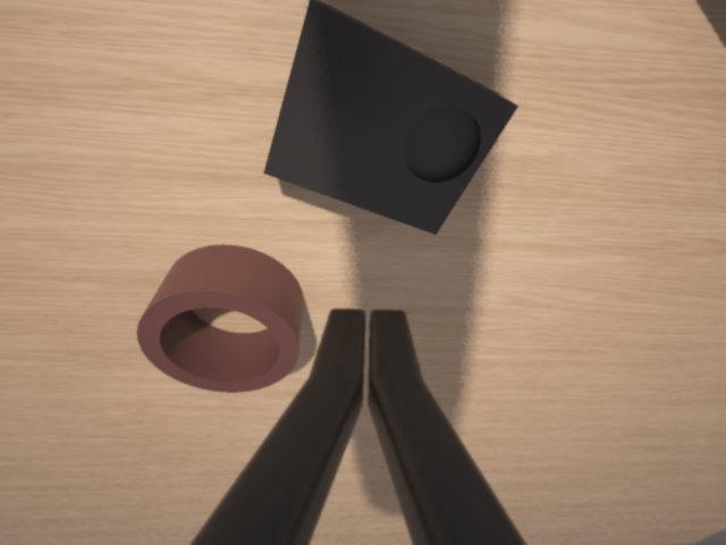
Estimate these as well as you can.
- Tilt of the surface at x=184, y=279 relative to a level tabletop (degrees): 90
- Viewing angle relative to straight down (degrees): 39
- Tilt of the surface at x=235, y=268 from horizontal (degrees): 90
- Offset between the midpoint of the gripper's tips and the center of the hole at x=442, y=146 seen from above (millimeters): 46
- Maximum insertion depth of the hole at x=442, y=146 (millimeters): 6
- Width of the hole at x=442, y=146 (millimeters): 39
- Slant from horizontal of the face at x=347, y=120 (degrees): 0
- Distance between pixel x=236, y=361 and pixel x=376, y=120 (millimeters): 204
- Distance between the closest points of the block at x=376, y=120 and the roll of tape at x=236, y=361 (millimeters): 69
